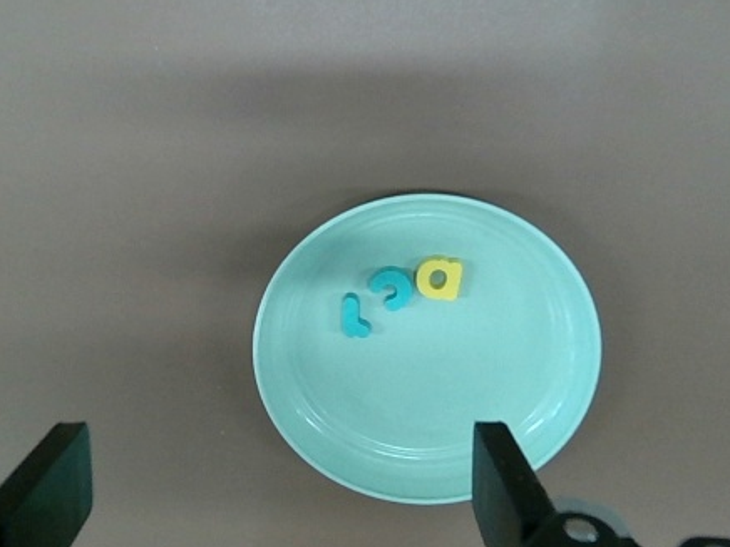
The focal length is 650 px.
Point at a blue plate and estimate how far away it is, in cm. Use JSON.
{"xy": [380, 408], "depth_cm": 40.2}
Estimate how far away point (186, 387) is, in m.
0.417
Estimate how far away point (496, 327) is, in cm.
38.3
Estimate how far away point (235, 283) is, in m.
0.397
